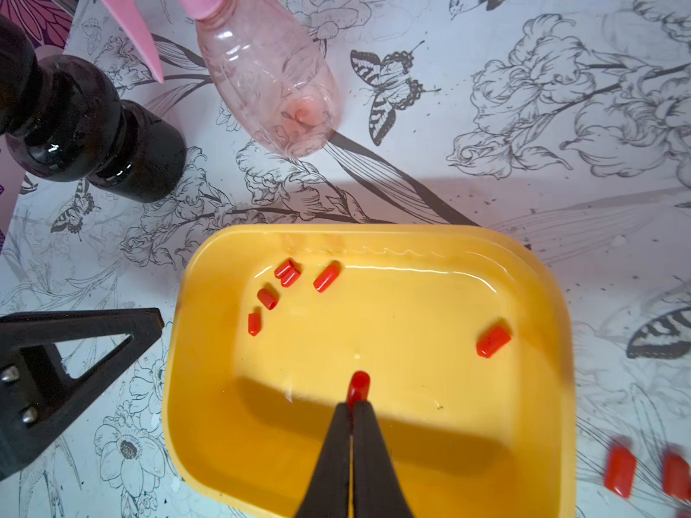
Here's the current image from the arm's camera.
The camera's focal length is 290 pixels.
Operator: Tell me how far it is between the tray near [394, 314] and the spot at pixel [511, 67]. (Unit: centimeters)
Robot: Approx. 20.4 centimeters
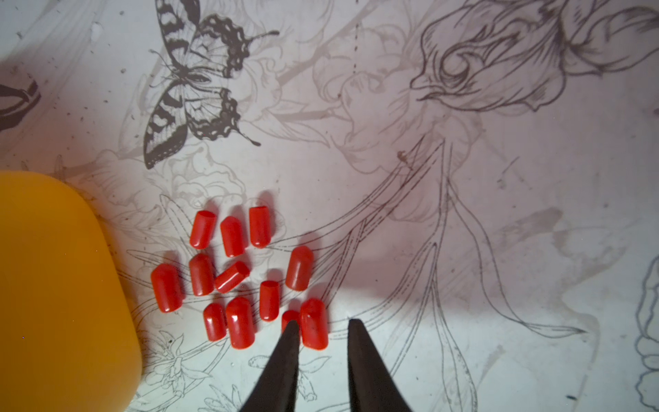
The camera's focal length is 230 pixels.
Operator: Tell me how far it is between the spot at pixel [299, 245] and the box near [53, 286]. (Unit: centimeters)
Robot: Approx. 11.3 centimeters
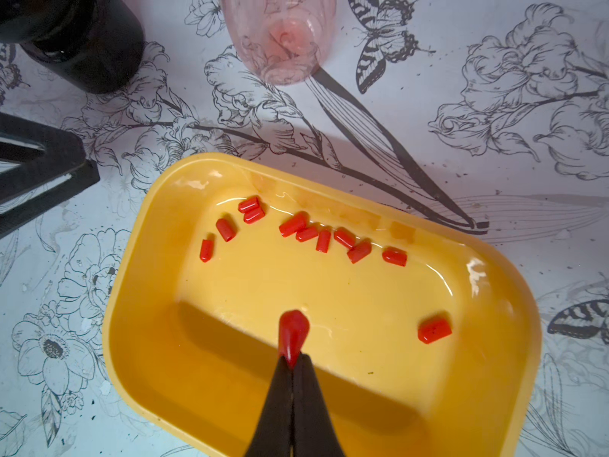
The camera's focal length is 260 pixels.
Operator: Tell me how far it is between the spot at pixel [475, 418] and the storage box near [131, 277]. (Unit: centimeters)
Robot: Approx. 23.6 centimeters
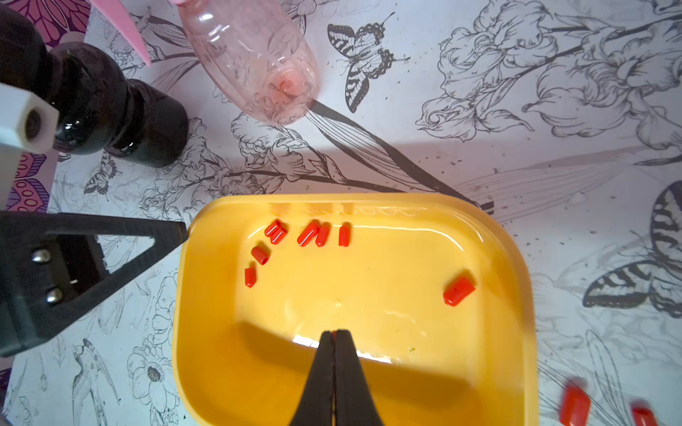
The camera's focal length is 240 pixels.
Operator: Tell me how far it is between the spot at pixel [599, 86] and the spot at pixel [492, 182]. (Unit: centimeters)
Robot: Approx. 9.2 centimeters
